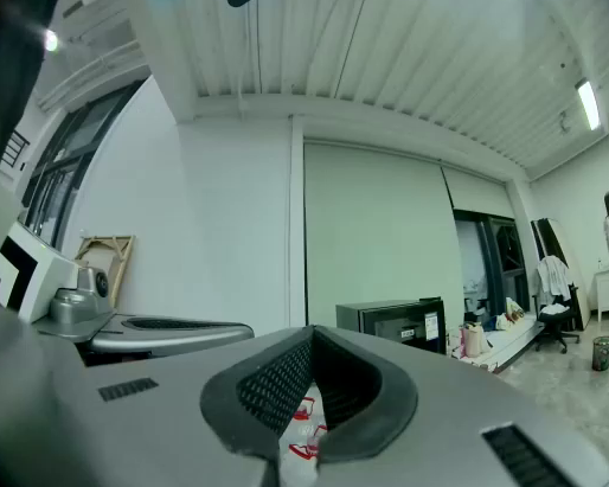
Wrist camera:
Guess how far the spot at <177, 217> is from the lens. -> Roughly 1.24 m from the viewpoint.
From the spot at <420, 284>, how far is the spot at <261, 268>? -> Close to 1.43 m.
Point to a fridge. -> <403, 324>
